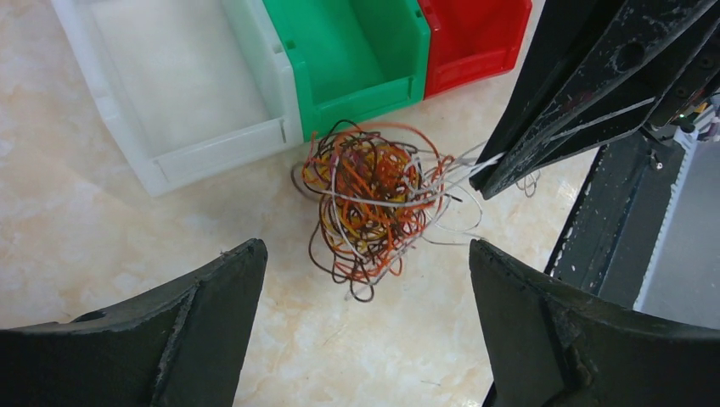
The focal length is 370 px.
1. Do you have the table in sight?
yes
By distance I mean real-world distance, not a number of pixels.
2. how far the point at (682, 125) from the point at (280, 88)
21.0in
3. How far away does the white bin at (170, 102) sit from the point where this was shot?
11.7in
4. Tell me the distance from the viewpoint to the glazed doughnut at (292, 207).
No glazed doughnut in view, so I can't say.
